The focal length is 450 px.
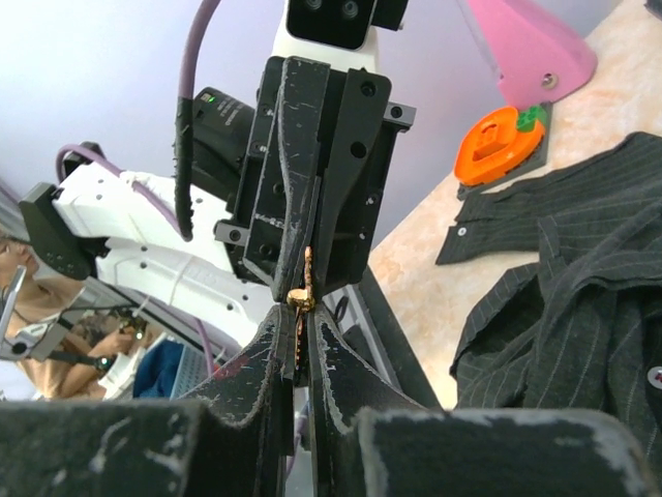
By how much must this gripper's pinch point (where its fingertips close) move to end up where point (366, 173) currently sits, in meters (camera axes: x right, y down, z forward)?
(0.027, -0.058, 0.071)

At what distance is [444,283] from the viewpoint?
563 millimetres

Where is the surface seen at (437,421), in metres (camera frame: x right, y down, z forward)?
(0.008, 0.013, 0.033)

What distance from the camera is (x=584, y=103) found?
0.580 metres

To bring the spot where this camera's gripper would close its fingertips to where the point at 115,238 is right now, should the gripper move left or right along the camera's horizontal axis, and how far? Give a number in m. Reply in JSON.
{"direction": "left", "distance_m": 0.214}

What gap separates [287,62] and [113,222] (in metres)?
0.267

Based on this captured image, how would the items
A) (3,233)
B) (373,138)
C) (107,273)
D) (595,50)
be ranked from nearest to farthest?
(373,138)
(107,273)
(595,50)
(3,233)

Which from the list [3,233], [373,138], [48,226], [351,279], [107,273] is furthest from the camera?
[3,233]

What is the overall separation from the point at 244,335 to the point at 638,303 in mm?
358

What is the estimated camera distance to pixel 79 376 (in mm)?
1356

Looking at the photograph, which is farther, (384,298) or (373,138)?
(384,298)

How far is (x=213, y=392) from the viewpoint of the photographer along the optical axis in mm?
76

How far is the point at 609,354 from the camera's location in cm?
21.5

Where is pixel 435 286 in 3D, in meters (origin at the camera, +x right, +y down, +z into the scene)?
(0.132, 0.048, 0.571)

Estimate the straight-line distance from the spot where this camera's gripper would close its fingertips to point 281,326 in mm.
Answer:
32

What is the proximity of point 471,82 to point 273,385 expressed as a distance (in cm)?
76.1

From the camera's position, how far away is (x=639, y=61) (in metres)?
0.550

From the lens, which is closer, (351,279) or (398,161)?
(351,279)

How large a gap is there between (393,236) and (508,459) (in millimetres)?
712

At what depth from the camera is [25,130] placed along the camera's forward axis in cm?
67.3

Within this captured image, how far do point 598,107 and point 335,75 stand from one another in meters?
0.477

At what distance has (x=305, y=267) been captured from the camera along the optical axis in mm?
150

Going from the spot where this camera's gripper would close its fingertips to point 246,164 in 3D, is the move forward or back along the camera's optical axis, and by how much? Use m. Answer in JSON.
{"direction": "forward", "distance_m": 0.079}

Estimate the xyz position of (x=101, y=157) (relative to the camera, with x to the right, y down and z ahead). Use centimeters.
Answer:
(-22.2, -8.8, 42.3)

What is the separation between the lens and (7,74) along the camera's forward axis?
0.637m

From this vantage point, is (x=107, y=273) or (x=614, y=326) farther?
(x=107, y=273)

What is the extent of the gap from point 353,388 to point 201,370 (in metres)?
0.870
